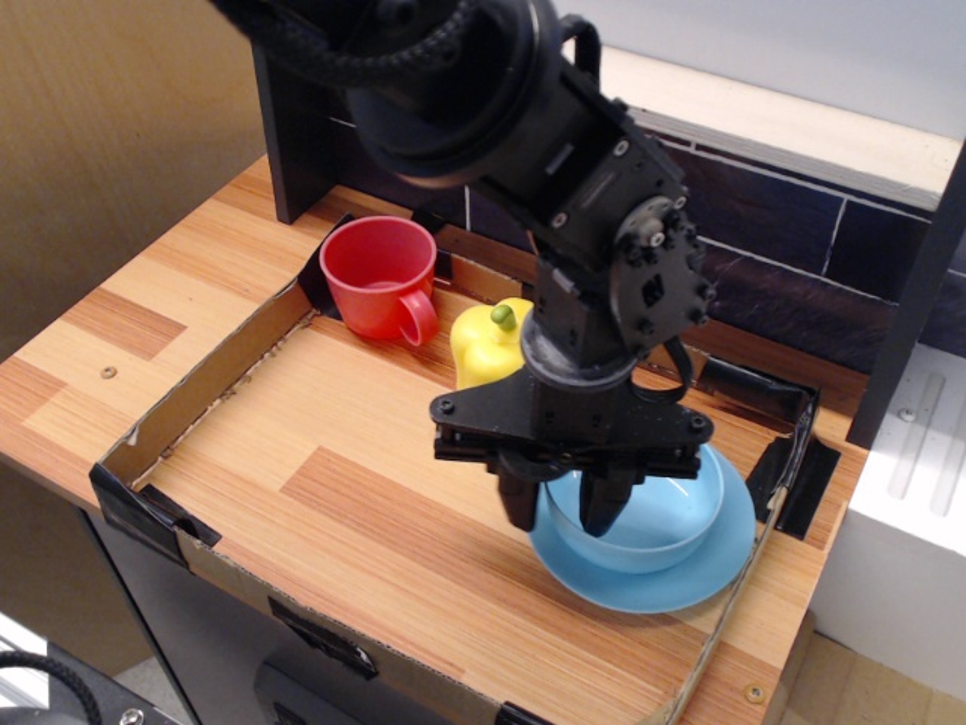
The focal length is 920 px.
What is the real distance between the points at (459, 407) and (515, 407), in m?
0.021
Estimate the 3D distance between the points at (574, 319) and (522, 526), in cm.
12.7
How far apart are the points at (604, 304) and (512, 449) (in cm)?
9.6
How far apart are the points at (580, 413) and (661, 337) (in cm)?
4.5
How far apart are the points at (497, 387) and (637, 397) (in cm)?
5.2
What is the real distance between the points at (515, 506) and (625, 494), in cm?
4.4
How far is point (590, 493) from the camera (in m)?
0.368
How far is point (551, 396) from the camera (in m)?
0.308
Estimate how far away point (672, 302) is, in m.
0.272
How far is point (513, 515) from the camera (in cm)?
36.7
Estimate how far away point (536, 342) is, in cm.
29.9
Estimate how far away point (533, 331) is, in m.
0.302
